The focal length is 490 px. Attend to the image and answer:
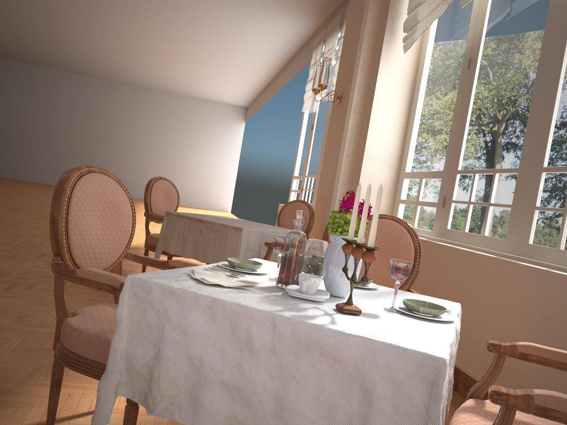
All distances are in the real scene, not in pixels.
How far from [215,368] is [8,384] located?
134cm

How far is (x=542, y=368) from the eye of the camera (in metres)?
2.21

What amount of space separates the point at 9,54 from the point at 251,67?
8922mm

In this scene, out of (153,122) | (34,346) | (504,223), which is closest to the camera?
(34,346)

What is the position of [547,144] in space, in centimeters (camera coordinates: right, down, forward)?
(140, -36, 262)

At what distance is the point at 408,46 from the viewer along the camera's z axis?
4.12 meters

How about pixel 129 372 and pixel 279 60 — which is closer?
pixel 129 372

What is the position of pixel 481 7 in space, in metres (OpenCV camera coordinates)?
(1.39, -1.43, 3.48)

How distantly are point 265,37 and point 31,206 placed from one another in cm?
550

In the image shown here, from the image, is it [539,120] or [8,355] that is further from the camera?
[539,120]

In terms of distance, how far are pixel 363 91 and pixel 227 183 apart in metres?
14.4

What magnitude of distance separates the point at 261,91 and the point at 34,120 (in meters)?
8.19

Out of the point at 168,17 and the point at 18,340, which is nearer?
the point at 18,340

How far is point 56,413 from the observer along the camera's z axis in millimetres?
1835

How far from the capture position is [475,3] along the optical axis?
3572 millimetres

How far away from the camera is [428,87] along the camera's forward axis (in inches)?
162

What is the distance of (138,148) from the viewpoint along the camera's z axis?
1790 cm

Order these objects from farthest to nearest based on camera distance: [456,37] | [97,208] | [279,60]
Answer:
1. [279,60]
2. [456,37]
3. [97,208]

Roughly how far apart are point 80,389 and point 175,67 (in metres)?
13.0

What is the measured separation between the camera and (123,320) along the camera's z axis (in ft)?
4.01

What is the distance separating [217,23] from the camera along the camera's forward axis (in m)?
9.51

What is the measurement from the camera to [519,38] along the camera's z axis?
302 centimetres

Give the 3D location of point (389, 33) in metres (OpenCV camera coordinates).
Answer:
(0.91, -1.54, 4.28)
